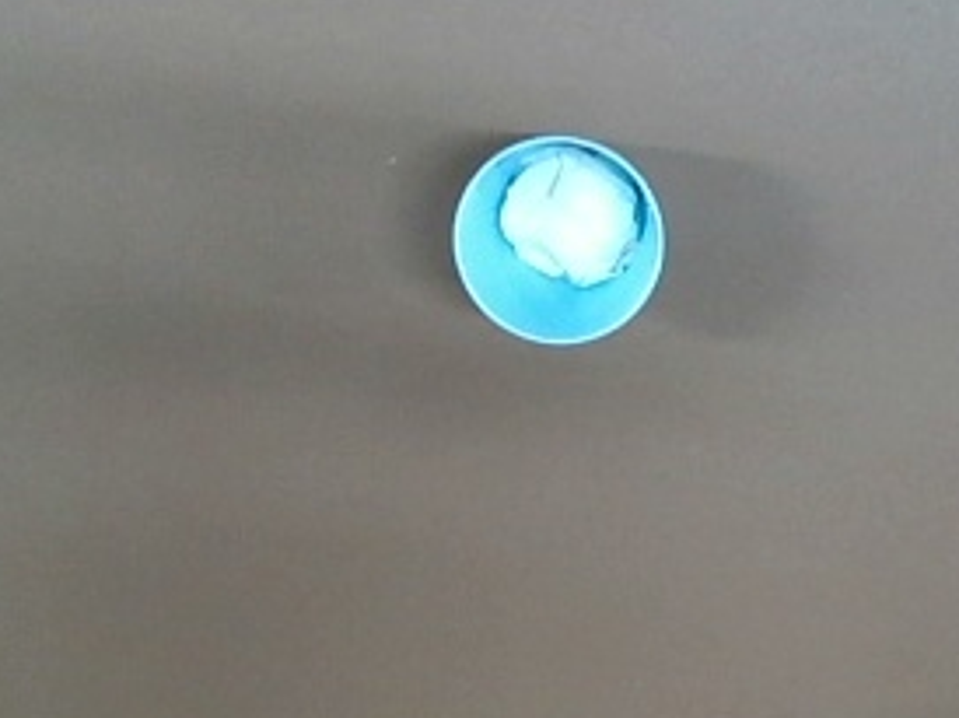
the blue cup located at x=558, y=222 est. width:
3.2 inches.
